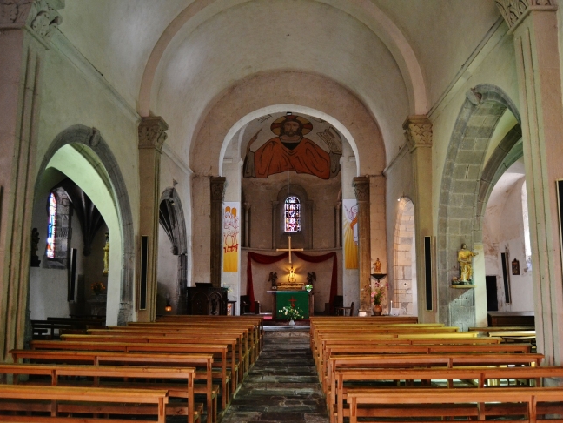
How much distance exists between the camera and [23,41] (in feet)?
22.1

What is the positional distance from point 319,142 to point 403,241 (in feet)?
35.9

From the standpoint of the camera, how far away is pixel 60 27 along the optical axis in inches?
318

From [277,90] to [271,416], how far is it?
12565mm

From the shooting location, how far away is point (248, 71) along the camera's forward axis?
16616mm

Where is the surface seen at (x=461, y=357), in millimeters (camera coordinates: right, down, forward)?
(1888, 1524, 5722)

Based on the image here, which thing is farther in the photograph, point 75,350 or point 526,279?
point 526,279

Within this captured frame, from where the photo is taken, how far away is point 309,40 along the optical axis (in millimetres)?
14930

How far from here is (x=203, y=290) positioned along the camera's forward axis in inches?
570

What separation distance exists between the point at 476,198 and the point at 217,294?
7150 millimetres

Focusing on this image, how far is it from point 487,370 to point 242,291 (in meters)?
21.2

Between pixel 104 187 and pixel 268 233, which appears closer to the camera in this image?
pixel 104 187

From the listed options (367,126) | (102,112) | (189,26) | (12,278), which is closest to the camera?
(12,278)

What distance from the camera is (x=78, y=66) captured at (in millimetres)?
8750

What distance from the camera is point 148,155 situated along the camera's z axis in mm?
11988

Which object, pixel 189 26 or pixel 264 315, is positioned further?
pixel 264 315

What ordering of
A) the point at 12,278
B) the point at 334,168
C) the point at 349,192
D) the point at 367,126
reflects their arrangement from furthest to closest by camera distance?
the point at 334,168
the point at 349,192
the point at 367,126
the point at 12,278

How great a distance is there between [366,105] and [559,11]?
10425 millimetres

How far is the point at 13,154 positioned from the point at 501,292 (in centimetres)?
1670

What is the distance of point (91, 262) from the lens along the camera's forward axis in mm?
18828

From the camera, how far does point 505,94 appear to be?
7.79m

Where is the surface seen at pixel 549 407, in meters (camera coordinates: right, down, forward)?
(2.38, 1.74, 4.86)

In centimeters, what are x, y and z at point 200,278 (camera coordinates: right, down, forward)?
(-248, 203, 1660)
